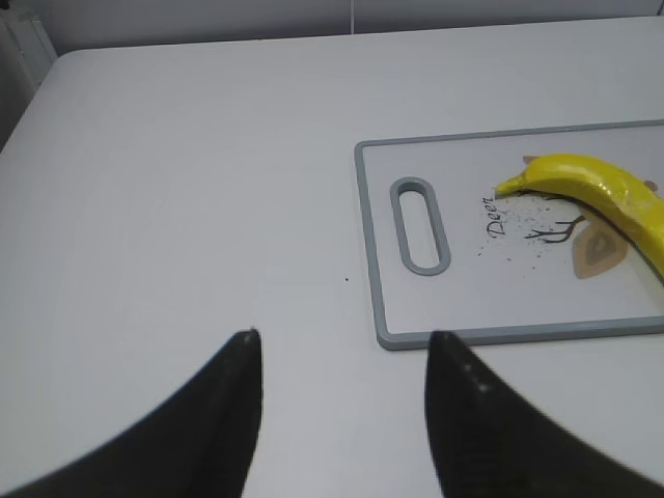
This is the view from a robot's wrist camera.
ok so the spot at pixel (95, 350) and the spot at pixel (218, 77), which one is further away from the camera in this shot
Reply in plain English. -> Between the spot at pixel (95, 350) and the spot at pixel (218, 77), the more distant from the lens is the spot at pixel (218, 77).
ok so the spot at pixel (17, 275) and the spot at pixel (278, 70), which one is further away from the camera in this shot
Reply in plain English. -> Between the spot at pixel (17, 275) and the spot at pixel (278, 70), the more distant from the lens is the spot at pixel (278, 70).
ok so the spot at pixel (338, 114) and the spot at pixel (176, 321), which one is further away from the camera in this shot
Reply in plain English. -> Between the spot at pixel (338, 114) and the spot at pixel (176, 321), the more distant from the lens is the spot at pixel (338, 114).
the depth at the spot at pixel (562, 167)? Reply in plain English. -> The spot at pixel (562, 167) has a depth from the camera of 44.7 cm.
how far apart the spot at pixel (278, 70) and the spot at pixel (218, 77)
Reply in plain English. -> The Euclidean distance from the spot at pixel (278, 70) to the spot at pixel (218, 77) measures 7.5 cm.
